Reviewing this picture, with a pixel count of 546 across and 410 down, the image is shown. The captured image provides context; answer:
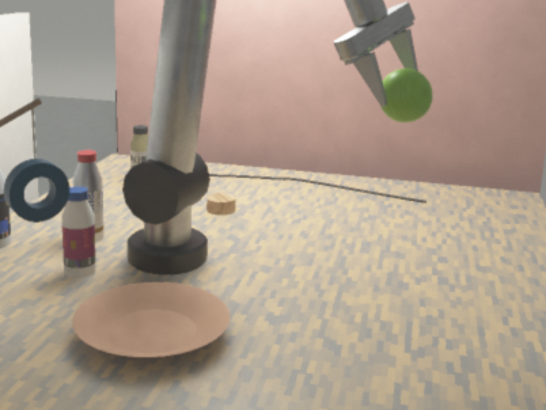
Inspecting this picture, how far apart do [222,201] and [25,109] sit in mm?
636

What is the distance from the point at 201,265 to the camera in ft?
3.562

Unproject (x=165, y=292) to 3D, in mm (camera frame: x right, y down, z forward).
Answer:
(-144, 116, 963)

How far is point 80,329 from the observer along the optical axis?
2.801 feet

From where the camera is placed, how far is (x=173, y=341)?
869 mm

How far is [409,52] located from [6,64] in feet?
3.312

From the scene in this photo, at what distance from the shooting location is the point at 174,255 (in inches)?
41.06

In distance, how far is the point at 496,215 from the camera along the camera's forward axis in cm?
136.1

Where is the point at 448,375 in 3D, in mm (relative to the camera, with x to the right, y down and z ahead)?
(197, 191, 835)

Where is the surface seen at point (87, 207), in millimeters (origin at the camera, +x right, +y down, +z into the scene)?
(-263, 3, 1015)

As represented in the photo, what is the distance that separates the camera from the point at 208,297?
3.097 feet

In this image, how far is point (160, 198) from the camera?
102.0 cm

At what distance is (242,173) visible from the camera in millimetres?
1561

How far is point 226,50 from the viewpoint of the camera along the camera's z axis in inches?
63.02
